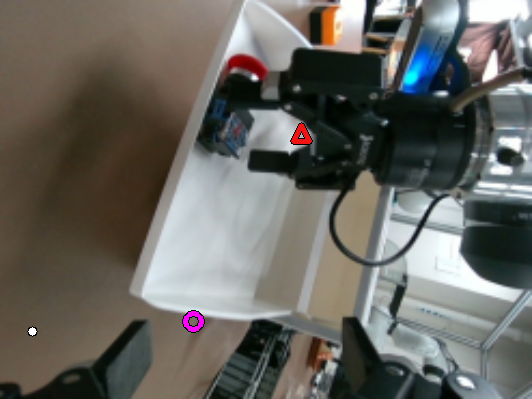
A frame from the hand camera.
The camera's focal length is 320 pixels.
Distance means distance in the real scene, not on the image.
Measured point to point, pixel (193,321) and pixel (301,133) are forty-one centimetres apart.
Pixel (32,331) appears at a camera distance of thirty-two centimetres.
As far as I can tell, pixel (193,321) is sixty-one centimetres from the camera.
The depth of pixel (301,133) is forty-three centimetres.
